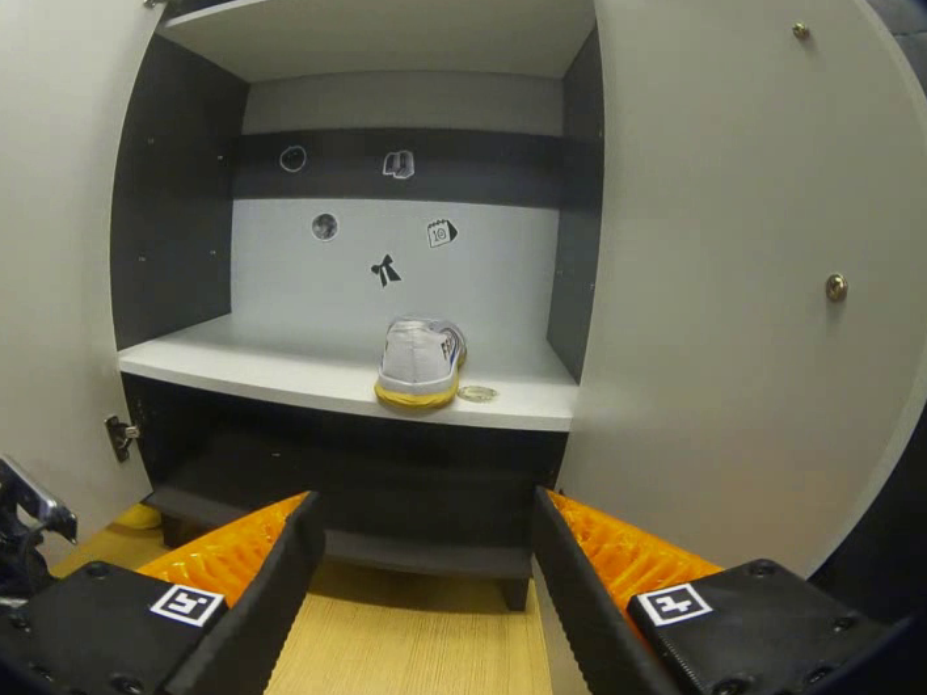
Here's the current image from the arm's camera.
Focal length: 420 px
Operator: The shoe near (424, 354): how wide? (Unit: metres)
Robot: roughly 0.062 m
